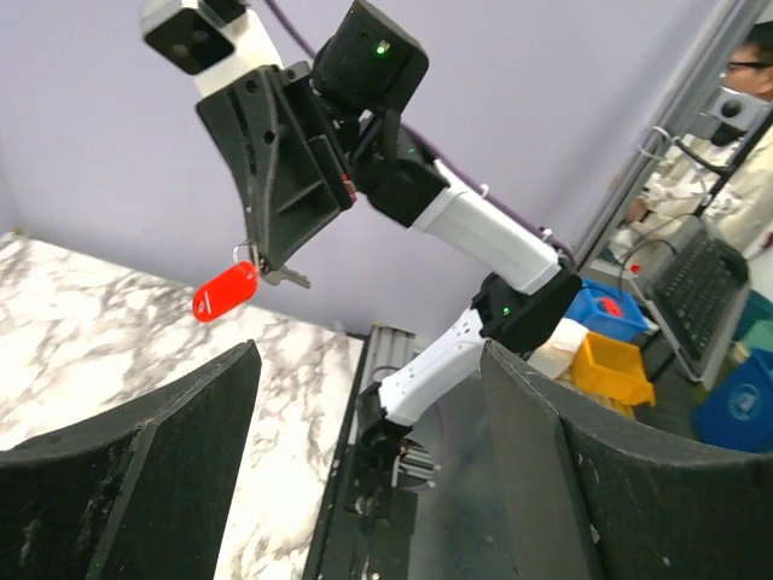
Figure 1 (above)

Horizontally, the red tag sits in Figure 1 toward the left.
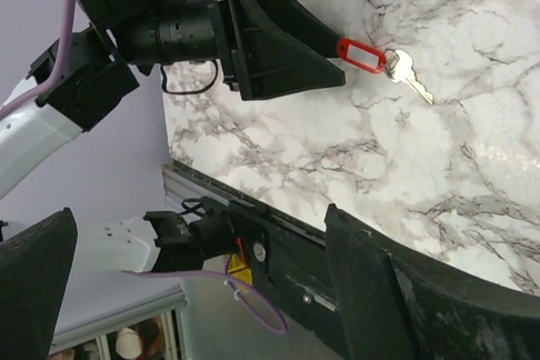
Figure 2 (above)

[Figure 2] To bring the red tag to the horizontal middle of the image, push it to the left.
